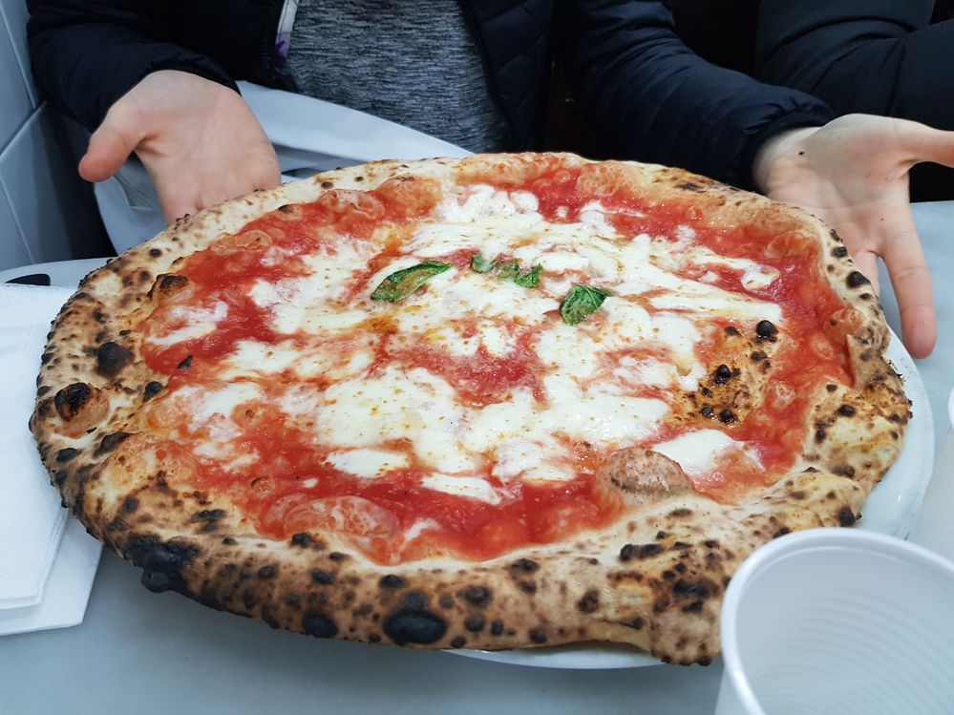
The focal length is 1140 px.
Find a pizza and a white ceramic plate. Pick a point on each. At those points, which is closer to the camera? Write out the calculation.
Pizza: at (472, 401), depth ~ 46.1 cm
White ceramic plate: at (878, 515), depth ~ 41.2 cm
Compare the depths: 41.2 < 46.1
Answer: white ceramic plate
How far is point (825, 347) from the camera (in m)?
0.484
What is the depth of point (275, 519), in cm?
41.2
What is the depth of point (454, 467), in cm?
43.2
